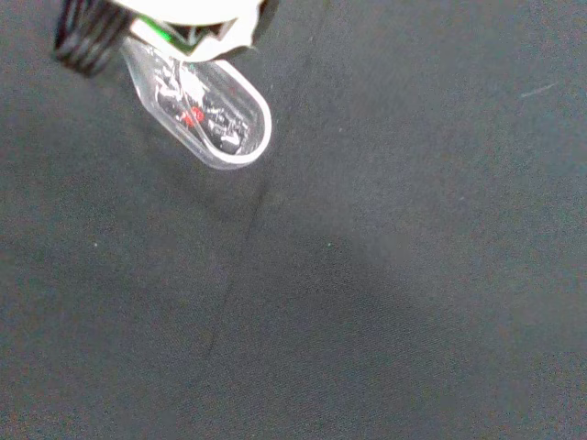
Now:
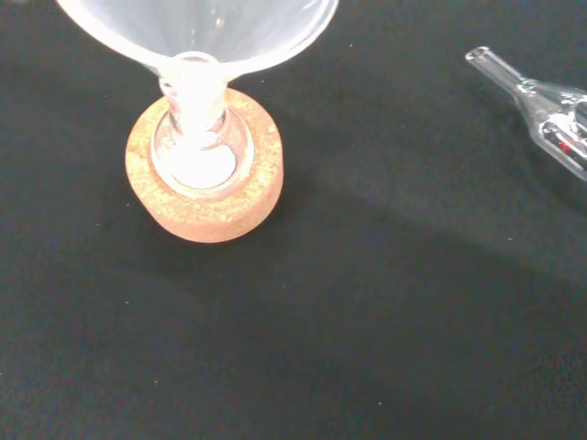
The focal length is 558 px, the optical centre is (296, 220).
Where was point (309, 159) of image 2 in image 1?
out of view
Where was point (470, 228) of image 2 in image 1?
[39, 227]
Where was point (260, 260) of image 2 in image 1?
out of view
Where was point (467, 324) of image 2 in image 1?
[13, 371]
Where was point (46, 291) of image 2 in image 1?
out of view
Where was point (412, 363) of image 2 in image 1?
out of view
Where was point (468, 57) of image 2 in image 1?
out of view
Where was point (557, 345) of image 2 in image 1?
[146, 387]
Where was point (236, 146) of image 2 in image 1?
out of view
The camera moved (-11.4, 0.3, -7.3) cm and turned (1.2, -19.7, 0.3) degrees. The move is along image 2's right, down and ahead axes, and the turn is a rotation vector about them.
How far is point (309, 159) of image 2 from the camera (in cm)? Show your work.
Match in image 1: out of view, so can't triangulate
Depth ≈ 31.7 cm
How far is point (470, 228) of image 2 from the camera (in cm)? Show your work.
Match in image 1: (39, 227)
Lens distortion: small
Without the rotation = (39, 227) rotated by (-1.2, 19.7, -0.3) degrees = (247, 238)
Disparity in x = 247 − 470 = -223 px
Pixels from centre = 247 − 296 = -49 px
Depth = (focal length × move right − pixels from centre × move ahead) ÷ disparity = (558 × (-11.4) − (-49) × (-7.3)) ÷ (-223) = (-6361.2 − 357.7) ÷ (-223) = -6718.9 ÷ (-223) = 30.1 cm
